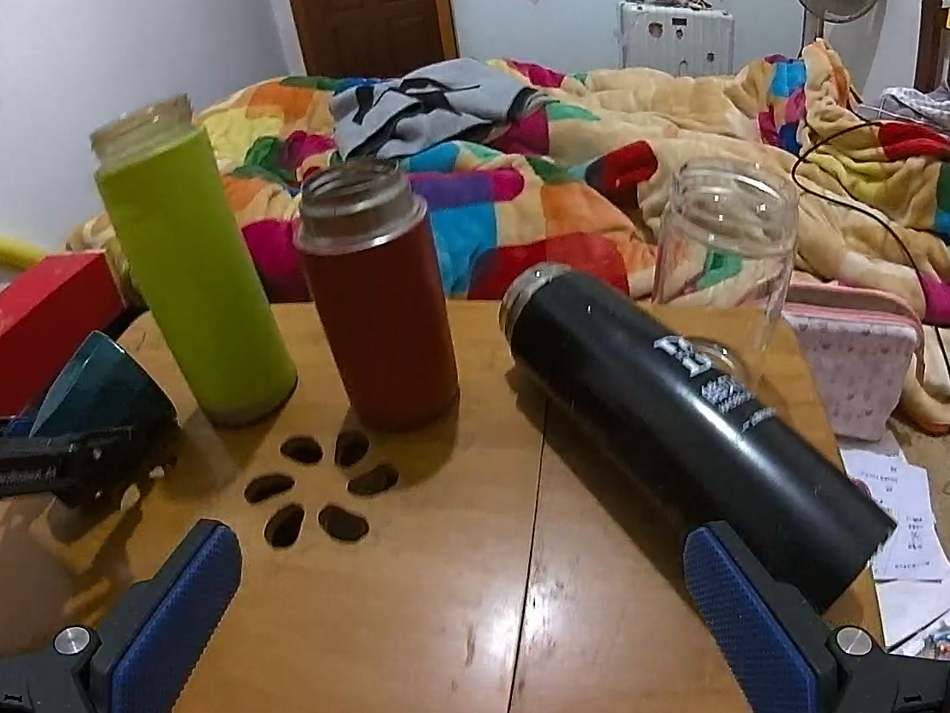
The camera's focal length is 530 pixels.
Question: Can you tell me whether the red box or the green bottle at pixel column 195, row 276 is closer to the camera?
Answer: green bottle

Question: Quick check: the shorter brown bottle at pixel column 362, row 237 wider than 5 inches?
Answer: Nope

Question: How distant is the red box at pixel column 19, row 342 from the green bottle at pixel column 195, row 276, in inches? Just the number.
Answer: 16.8

